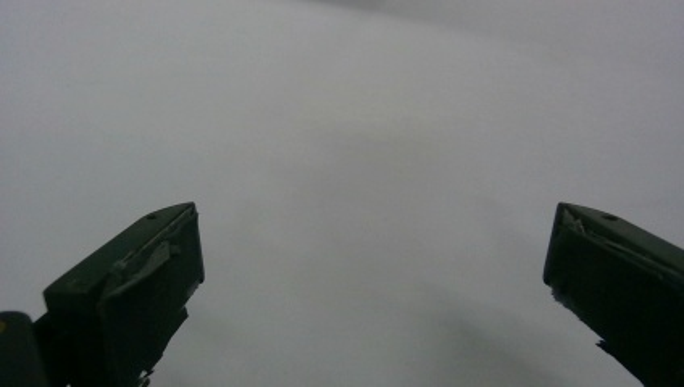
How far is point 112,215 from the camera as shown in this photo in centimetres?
16.1

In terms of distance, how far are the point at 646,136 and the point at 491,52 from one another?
8.6cm

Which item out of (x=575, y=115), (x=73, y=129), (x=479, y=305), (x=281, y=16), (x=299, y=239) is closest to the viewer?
(x=479, y=305)

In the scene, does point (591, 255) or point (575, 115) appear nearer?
point (591, 255)

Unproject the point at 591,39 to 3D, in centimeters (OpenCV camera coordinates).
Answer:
(14.2, -8.8, 19.8)

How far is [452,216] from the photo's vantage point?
0.146 meters

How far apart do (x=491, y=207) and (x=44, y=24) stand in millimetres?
319

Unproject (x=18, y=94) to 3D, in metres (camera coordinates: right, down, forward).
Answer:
(-0.195, -0.060, 0.211)

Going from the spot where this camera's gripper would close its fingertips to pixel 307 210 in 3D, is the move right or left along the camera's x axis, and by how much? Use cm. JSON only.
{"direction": "left", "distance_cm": 2.4}

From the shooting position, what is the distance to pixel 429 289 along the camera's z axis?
13.2 cm

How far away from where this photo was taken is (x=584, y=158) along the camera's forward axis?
15.6 centimetres

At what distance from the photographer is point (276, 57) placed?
0.692 ft

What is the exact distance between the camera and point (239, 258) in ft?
0.476

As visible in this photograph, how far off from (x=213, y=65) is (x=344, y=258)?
14.8 centimetres

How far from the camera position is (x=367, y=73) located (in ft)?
0.647

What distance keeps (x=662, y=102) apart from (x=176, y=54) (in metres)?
0.269

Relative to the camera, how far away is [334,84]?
0.195 m

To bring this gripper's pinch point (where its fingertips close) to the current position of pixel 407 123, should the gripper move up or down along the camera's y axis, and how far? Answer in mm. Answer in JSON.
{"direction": "up", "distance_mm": 41}

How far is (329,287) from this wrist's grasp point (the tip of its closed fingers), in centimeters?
4.0

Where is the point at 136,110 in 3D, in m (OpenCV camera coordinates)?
(-0.115, -0.047, 0.196)

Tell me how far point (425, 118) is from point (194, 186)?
0.117 metres

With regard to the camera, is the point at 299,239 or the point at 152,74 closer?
the point at 299,239

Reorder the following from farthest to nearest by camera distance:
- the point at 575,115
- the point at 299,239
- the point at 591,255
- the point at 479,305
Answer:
the point at 575,115 > the point at 299,239 > the point at 479,305 > the point at 591,255

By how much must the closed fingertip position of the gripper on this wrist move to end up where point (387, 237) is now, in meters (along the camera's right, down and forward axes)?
(0.010, 0.012, 0.032)

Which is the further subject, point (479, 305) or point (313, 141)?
point (313, 141)

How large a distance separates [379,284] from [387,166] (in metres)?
0.055

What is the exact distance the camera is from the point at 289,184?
0.162m
